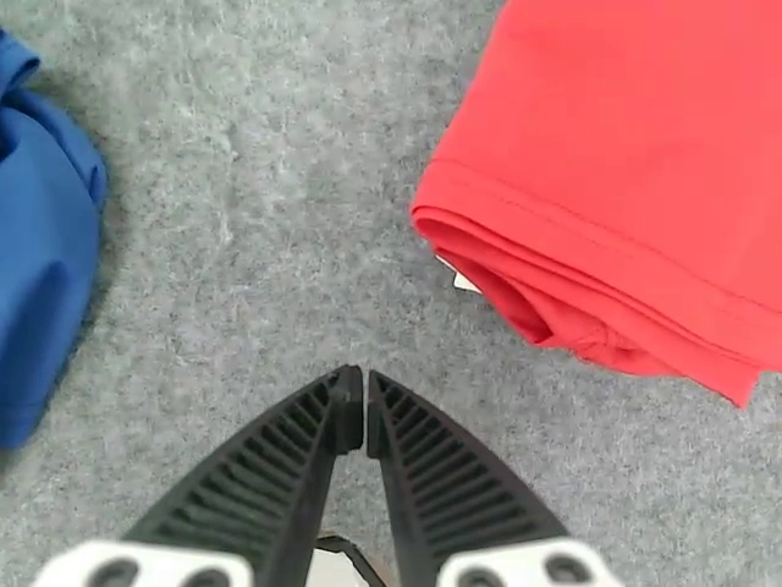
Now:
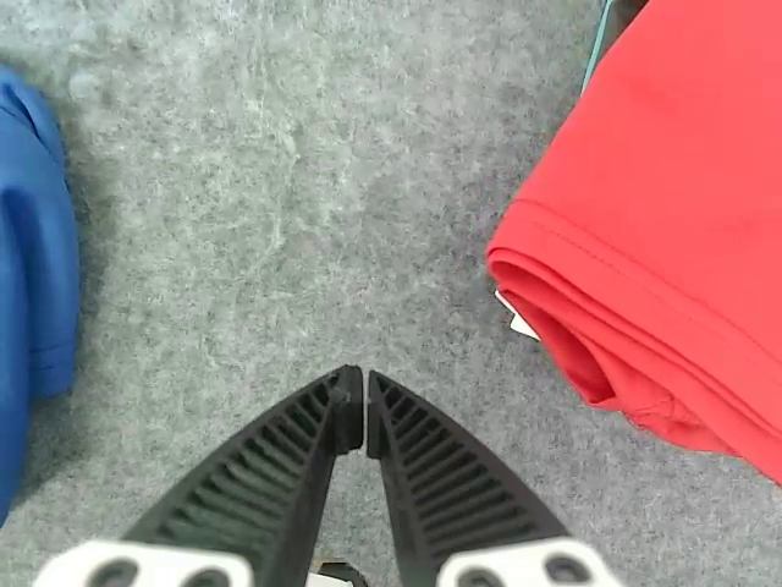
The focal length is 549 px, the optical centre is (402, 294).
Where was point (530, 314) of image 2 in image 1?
[467, 269]
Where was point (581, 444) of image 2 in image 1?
[546, 391]
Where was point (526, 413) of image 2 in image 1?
[489, 369]
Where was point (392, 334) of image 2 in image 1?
[350, 311]
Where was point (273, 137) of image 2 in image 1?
[208, 139]
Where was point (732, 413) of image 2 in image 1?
[662, 331]
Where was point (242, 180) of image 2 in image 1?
[185, 184]
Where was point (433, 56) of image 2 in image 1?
[351, 41]
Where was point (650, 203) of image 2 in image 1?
[558, 146]
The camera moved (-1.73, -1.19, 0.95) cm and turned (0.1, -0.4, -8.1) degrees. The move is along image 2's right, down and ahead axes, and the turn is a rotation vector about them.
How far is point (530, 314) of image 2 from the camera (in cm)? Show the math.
In image 1: (467, 269)
Lens distortion: small
With the camera's turn undone = (467, 269) rotated by (-0.1, 0.4, 8.1) degrees = (474, 280)
Parallax in x = 474 - 530 = -56 px
Pixels from centre = 474 - 402 = 72 px
Depth = (focal length × move right - pixels from centre × move ahead) / parallax = (549 × (-1.73) - 72 × 0.95) / (-56) = (-949.77 - 68.4) / (-56) = -1018.17 / (-56) = 18.2 cm
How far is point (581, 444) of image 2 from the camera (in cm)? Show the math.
In image 1: (546, 391)
Lens distortion: small
With the camera's turn undone = (546, 391) rotated by (-0.1, 0.4, 8.1) degrees = (535, 412)
Parallax in x = 535 - 581 = -46 px
Pixels from centre = 535 - 402 = 133 px
Depth = (focal length × move right - pixels from centre × move ahead) / parallax = (549 × (-1.73) - 133 × 0.95) / (-46) = (-949.77 - 126.35) / (-46) = -1076.12 / (-46) = 23.4 cm
